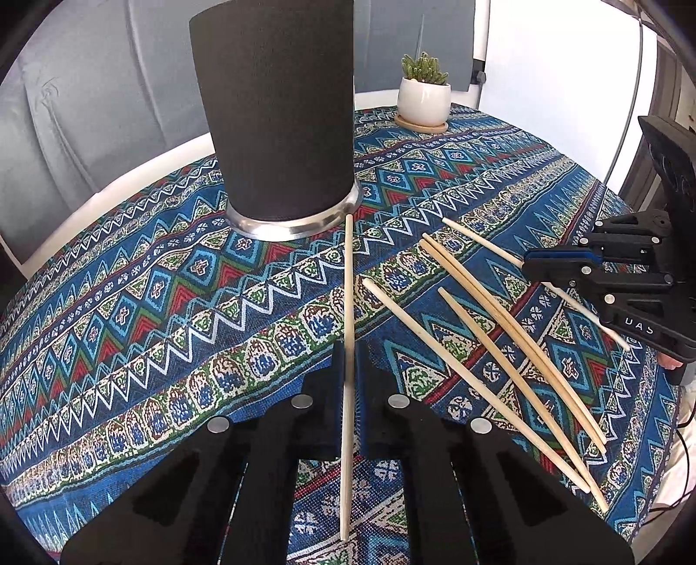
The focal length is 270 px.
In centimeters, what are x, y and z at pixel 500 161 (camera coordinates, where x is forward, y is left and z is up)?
(28.0, -19.9, 15.8)

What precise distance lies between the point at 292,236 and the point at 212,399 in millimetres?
119

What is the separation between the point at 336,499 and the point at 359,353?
0.068 metres

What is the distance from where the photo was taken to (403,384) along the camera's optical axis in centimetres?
12.2

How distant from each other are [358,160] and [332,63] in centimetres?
14.9

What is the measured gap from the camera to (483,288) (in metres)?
0.151

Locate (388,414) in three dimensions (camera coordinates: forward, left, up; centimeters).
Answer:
(7.4, -1.3, -4.0)

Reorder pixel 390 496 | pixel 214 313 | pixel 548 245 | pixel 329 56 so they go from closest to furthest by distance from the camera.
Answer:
pixel 390 496, pixel 329 56, pixel 214 313, pixel 548 245

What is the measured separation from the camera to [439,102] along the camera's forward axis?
0.292 m

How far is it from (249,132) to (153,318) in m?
0.132

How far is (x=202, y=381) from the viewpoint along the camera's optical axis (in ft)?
0.392

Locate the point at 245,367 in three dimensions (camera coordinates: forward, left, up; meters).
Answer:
(0.126, 0.052, -0.044)

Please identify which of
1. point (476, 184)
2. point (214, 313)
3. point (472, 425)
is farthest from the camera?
point (476, 184)

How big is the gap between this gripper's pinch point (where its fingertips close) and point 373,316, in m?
0.027

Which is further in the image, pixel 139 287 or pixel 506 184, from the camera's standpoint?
pixel 506 184

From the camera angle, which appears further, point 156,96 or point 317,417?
point 156,96

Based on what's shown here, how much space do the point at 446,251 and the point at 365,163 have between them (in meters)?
0.142

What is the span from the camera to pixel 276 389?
121 millimetres

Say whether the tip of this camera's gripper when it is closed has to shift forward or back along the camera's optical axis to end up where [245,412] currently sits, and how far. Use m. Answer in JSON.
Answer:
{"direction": "back", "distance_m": 0.019}

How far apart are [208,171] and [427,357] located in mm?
283

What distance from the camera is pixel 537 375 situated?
0.385ft

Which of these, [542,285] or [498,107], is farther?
[498,107]

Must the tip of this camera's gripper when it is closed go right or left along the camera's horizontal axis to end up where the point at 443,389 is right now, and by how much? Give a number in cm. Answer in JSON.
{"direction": "right", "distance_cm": 4.7}

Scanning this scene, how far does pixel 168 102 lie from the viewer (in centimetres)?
26.5

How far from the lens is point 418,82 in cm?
27.6

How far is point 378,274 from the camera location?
16.3 cm

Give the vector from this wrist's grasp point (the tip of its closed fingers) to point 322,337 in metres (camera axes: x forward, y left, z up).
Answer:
(0.007, 0.013, 0.006)
